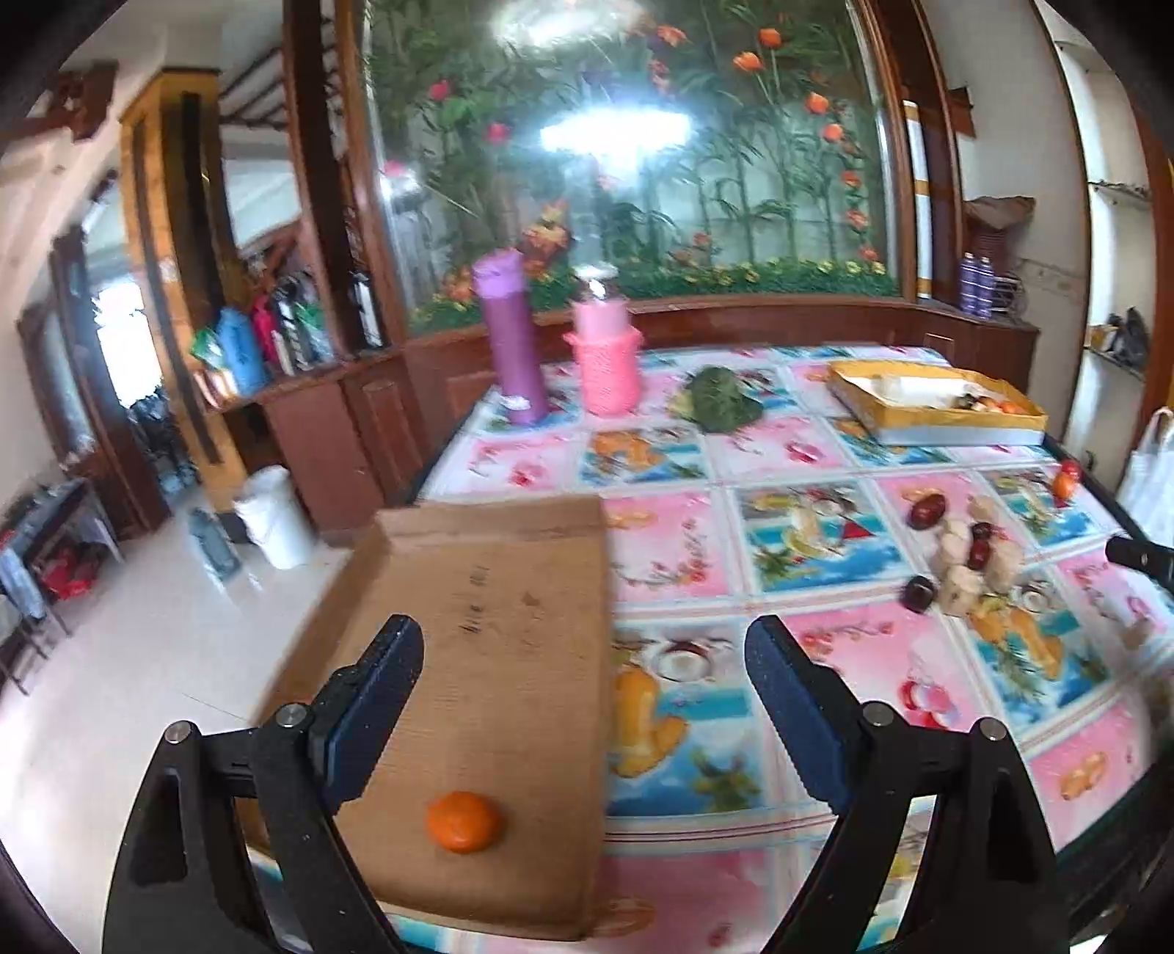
**Width of the purple flask near 507,338 please. A rough figure will do. Tell me briefly.**
About 6 centimeters, judging by the image.

**Guess how far the purple flask near 507,338 is from the lens. A rough figure will do. Tell me briefly.**
I'd estimate 53 centimeters.

**Is the shallow cardboard tray farther from the camera than the pink flask near 606,360, or is it the other way around? Tell me briefly.**
The pink flask, by depth.

**Find the distance between the orange mandarin and the camera. A rough figure will do. Tell me briefly.**
Somewhere near 16 centimeters.

**What is the direct line distance between the green vegetable near 723,397 and the shallow cardboard tray near 514,588? A rough figure will do. Tell me briefly.**
It comes to 33 centimeters.

**The orange mandarin near 464,820 from the purple flask near 507,338, distance? A rough figure will do. Tell me briefly.**
My estimate is 50 centimeters.

